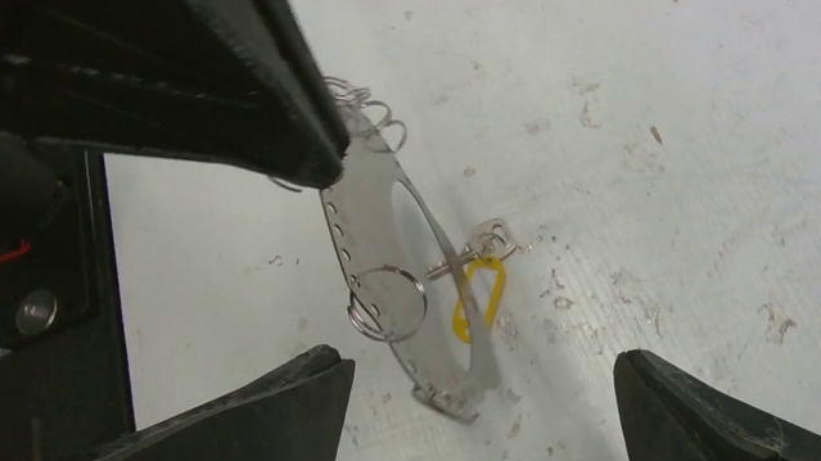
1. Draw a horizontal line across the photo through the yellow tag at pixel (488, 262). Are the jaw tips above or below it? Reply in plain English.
In the photo, the jaw tips are below the yellow tag at pixel (488, 262).
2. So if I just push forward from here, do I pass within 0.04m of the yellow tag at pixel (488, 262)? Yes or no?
no
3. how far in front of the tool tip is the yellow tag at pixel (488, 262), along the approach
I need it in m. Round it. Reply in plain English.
Approximately 0.13m.
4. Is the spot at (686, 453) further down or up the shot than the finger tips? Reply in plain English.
The spot at (686, 453) is further down in the shot.
